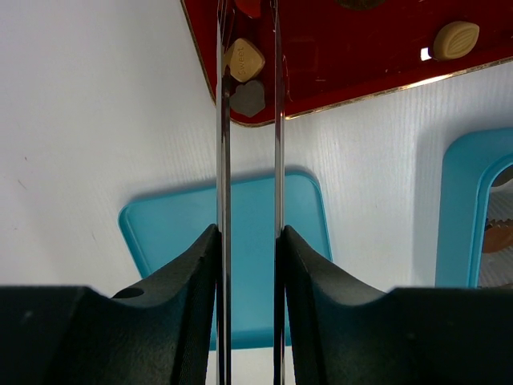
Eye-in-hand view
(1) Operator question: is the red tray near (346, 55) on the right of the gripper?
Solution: yes
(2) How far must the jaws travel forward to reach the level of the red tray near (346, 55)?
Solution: 13.3 cm
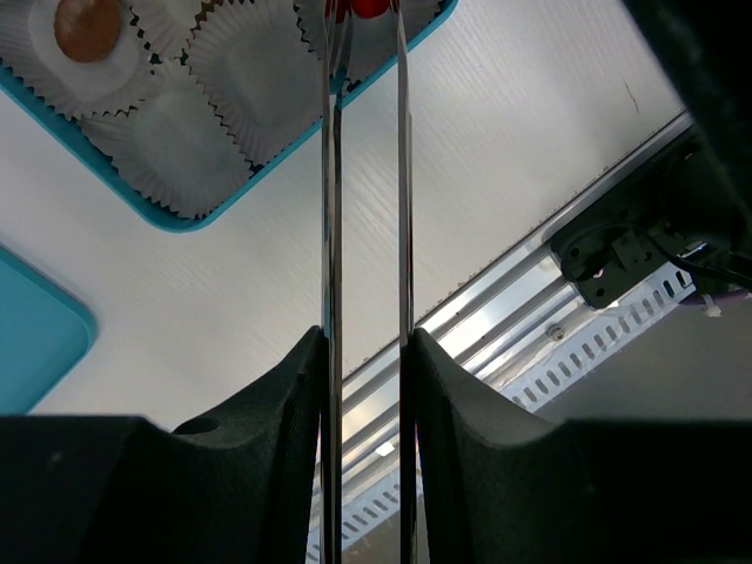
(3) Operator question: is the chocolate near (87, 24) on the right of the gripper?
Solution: no
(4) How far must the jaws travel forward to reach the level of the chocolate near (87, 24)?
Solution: 14.8 cm
